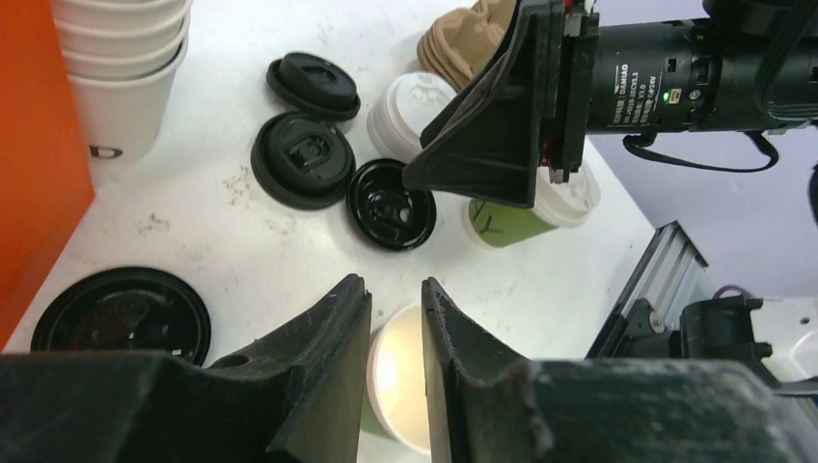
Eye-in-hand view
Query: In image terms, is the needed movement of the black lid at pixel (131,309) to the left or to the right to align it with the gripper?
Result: right
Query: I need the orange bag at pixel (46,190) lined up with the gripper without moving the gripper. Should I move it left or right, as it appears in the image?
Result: right
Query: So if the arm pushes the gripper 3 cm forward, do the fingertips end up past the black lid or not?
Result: no
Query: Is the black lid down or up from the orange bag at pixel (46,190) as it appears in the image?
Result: down
